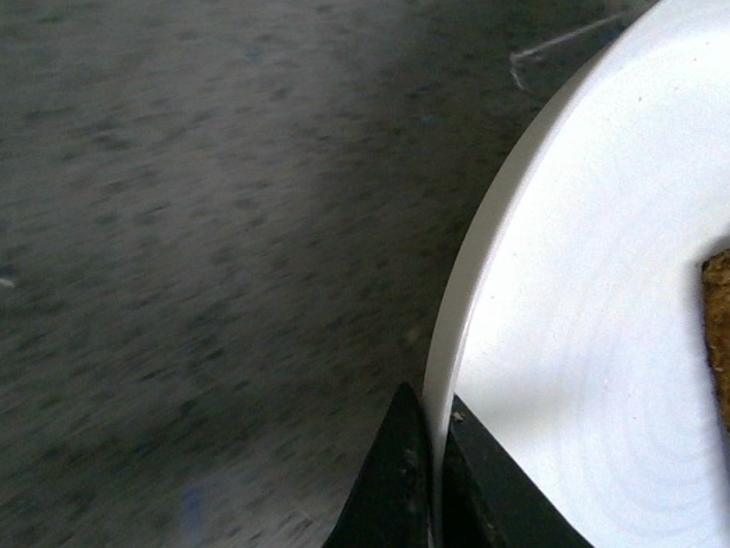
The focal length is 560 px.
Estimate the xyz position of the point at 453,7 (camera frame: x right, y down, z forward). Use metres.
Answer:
(0.023, -0.069, 0.147)

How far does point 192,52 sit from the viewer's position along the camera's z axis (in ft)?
0.372

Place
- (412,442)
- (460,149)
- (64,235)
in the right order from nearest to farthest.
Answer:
(412,442) → (64,235) → (460,149)

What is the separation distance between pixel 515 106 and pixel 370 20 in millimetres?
49

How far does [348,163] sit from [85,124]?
0.056 metres

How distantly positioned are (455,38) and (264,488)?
0.122 m

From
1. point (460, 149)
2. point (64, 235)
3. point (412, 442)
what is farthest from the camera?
point (460, 149)

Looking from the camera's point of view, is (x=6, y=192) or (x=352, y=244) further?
(x=352, y=244)

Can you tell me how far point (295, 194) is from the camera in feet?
0.410

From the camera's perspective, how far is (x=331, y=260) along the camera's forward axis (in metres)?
0.129

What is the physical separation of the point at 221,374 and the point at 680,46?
0.121 m

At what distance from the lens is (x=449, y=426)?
83 mm

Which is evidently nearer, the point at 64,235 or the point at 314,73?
the point at 64,235

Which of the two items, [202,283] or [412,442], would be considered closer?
[412,442]

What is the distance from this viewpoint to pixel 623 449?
0.429ft

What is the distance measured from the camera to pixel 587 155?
0.381 ft

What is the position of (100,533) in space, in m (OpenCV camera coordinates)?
(-0.051, 0.050, 0.105)

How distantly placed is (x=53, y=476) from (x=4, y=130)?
0.063 metres

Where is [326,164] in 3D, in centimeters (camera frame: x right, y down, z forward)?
(-0.9, -2.5, 12.9)

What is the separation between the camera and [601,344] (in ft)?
0.412

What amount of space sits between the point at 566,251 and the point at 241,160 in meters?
0.071

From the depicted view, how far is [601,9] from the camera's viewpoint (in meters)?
0.178

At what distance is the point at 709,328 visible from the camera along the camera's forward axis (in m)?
0.141
